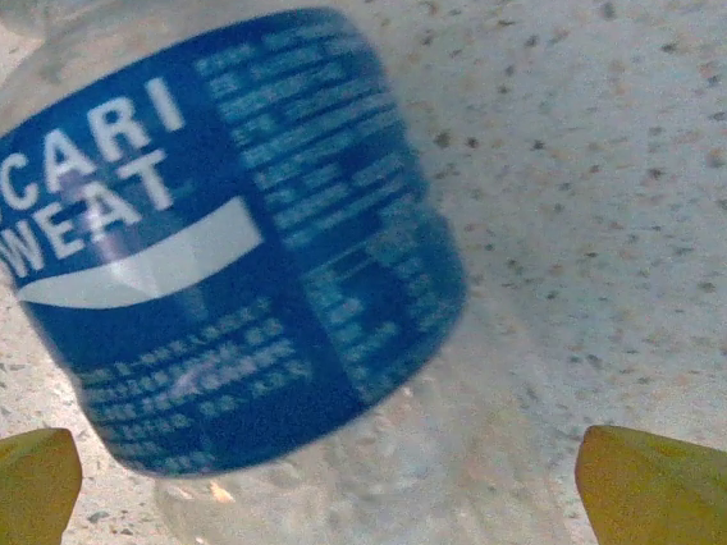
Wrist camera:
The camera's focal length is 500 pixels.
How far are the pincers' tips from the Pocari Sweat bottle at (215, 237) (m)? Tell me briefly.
Measured from the fingertips, the Pocari Sweat bottle at (215, 237) is 0.05 m away.
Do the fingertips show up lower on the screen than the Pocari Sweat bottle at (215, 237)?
Yes.
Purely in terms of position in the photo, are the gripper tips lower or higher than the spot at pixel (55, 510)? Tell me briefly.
The gripper tips are higher in the photo.
